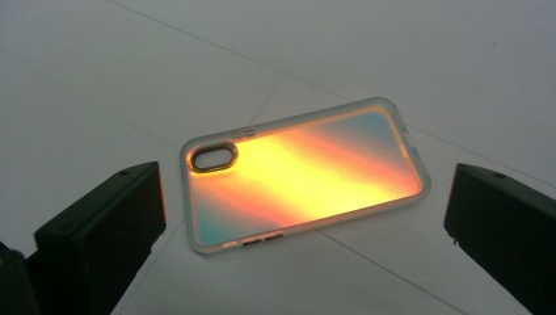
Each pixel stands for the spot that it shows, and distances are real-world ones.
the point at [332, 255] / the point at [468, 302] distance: 8 centimeters
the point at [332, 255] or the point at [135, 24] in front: the point at [332, 255]
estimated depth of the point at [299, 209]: 18 centimeters
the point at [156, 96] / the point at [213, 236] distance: 12 centimeters
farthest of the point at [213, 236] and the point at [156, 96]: the point at [156, 96]
